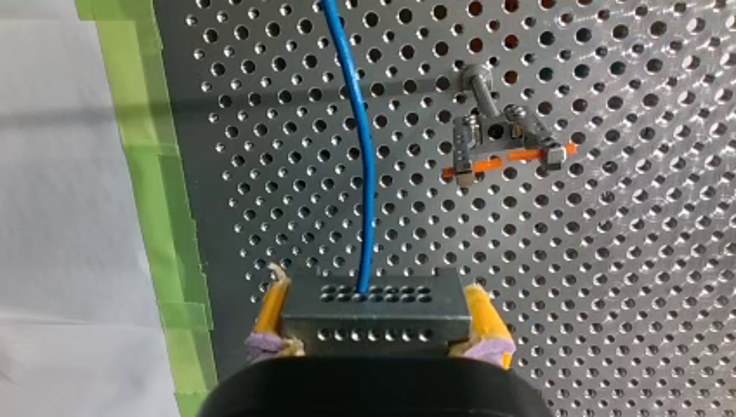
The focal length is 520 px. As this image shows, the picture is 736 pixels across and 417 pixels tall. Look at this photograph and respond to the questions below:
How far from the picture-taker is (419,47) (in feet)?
1.026

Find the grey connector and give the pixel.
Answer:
[374, 304]

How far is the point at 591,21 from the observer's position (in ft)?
0.972

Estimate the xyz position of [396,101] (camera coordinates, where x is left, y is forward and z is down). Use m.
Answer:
(-0.017, 0.331, -0.077)

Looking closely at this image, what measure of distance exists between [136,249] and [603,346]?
0.355m

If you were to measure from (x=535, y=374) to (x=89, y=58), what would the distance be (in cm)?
38.7

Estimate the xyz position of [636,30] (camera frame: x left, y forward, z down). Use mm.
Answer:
(-150, 295, -108)

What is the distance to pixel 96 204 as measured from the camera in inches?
15.34

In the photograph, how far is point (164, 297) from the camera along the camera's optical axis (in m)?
0.413

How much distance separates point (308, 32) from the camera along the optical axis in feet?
1.051

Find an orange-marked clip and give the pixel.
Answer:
(499, 145)

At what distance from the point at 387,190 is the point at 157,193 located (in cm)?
16.6

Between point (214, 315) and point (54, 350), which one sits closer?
point (214, 315)

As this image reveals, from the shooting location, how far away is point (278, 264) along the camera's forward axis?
38.3 cm

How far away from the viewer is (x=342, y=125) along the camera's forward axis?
338 millimetres

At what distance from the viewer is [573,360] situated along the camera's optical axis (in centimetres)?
39.0

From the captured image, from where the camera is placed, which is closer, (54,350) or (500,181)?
(500,181)

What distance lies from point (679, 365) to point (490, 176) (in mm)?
203

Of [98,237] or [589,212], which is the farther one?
[98,237]

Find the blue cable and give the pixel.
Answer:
(367,165)
